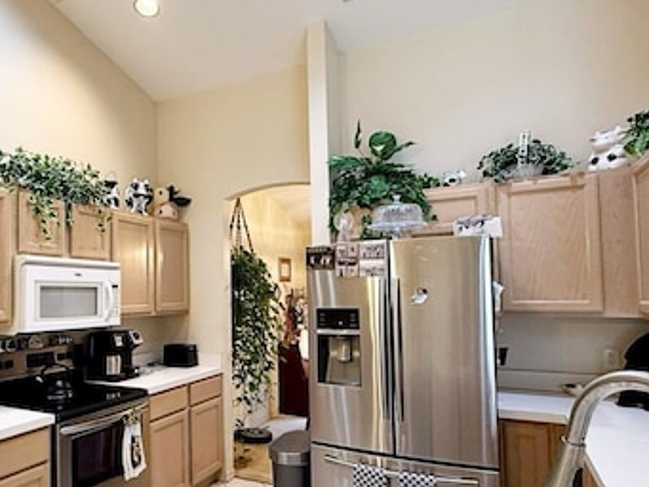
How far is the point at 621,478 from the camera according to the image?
1.78m

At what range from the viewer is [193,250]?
408 centimetres

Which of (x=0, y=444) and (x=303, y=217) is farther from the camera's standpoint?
(x=303, y=217)

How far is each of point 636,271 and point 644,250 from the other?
7.9 inches

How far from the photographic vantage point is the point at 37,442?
214 cm

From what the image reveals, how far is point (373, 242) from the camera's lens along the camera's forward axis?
2721 mm

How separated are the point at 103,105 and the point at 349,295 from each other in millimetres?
2414

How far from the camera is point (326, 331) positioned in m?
2.78

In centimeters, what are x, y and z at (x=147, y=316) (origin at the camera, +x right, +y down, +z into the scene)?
(-143, 59, 382)

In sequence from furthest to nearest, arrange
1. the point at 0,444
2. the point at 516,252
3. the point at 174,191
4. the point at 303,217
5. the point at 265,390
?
the point at 303,217 > the point at 265,390 > the point at 174,191 > the point at 516,252 > the point at 0,444

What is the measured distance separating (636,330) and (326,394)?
1.82 meters

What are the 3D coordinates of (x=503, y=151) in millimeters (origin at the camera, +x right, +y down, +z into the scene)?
(970, -516, 3290)

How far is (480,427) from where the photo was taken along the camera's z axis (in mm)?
2564

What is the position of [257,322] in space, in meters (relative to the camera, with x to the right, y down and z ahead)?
(-0.62, 0.71, 4.41)

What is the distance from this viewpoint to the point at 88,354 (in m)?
3.18

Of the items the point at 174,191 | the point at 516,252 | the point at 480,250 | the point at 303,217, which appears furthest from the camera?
the point at 303,217

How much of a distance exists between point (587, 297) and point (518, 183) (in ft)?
2.29

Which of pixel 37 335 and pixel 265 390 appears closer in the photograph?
pixel 37 335

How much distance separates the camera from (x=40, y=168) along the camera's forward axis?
2698 mm

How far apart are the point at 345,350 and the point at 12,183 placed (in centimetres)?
205

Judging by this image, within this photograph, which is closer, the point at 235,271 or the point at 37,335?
the point at 37,335

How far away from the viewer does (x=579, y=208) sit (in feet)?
9.98

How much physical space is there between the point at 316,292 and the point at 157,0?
2211 mm
